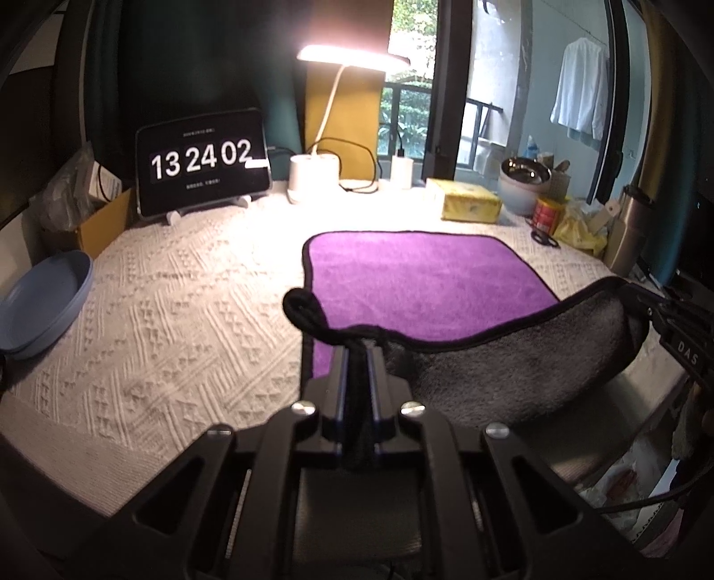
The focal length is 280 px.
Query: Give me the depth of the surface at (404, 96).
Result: About 1795 millimetres.
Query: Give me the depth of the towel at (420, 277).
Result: About 288 millimetres.
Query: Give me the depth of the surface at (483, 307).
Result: About 254 millimetres.
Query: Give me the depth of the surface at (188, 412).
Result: About 148 millimetres.
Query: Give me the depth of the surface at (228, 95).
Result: About 380 millimetres.
